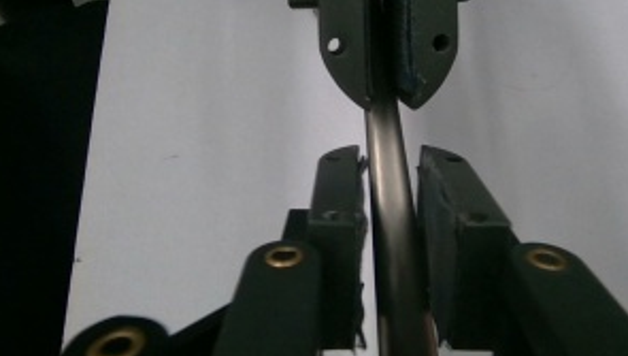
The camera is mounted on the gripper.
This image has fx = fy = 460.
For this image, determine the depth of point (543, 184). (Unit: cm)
16.3 cm
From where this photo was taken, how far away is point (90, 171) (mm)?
174 mm
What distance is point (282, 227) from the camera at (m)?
0.162 m
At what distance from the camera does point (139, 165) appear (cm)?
17.4 cm
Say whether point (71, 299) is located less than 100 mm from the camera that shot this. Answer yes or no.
no
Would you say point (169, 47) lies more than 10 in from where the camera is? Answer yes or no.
no
